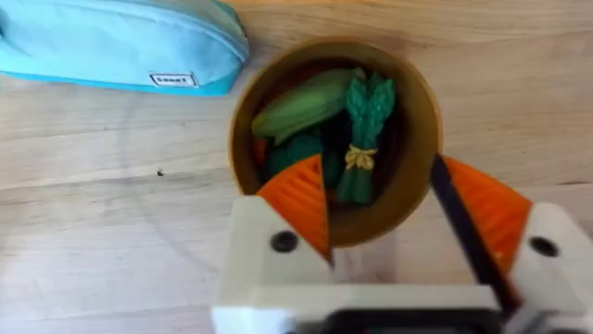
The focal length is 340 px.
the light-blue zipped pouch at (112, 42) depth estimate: 23.4 cm
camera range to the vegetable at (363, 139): 24.8 cm
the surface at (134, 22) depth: 22.1 cm
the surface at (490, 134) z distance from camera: 31.5 cm
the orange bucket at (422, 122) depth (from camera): 24.1 cm
